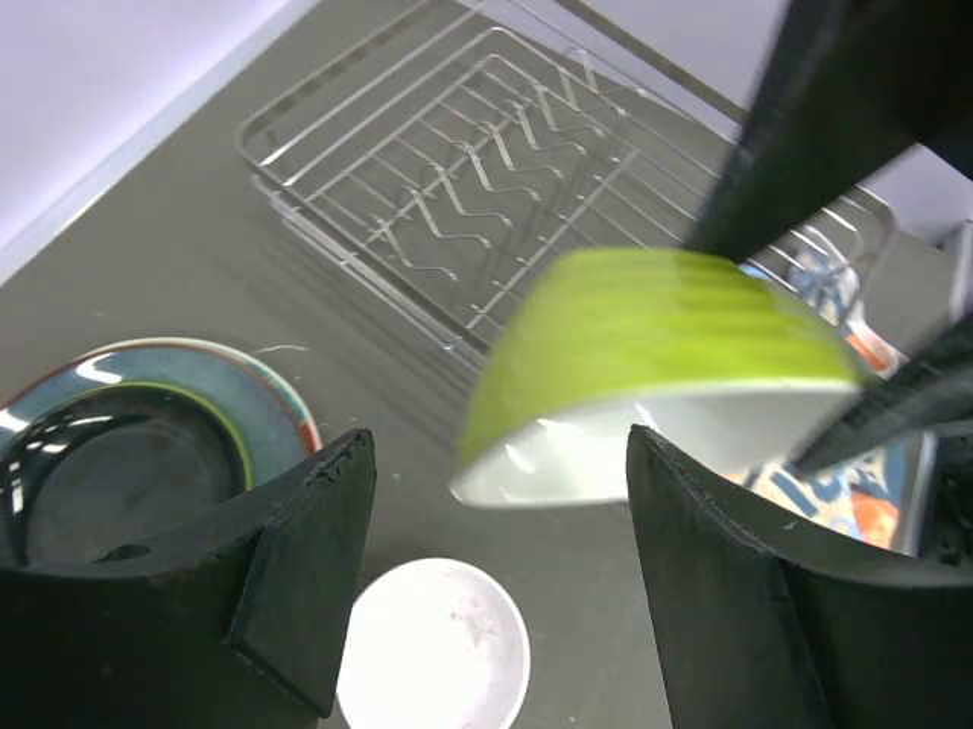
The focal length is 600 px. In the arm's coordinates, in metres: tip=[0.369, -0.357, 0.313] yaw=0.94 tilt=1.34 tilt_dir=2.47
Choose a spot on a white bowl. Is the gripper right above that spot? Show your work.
White bowl: at (437, 646)
Where the gripper would land: (497, 441)
Error right in the image ≈ -0.005 m
Error up in the image ≈ -0.041 m
Image right, in the arm's axes = (cos(yaw), sin(yaw)) = (cos(0.94), sin(0.94)) = (0.590, 0.808)
Image up, in the arm's axes = (-sin(yaw), cos(yaw)) = (-0.808, 0.590)
Move = error right · image right + error up · image up = -0.005 · (0.590, 0.808) + (-0.041) · (-0.808, 0.590) = (0.030, -0.028) m
Goal = tip + move = (0.369, -0.357) + (0.030, -0.028) = (0.399, -0.385) m
Length of the move = √(0.030² + (-0.028)²) = 0.041 m
Lined up (within 0.02 m)? 0.041 ≥ 0.02, so no
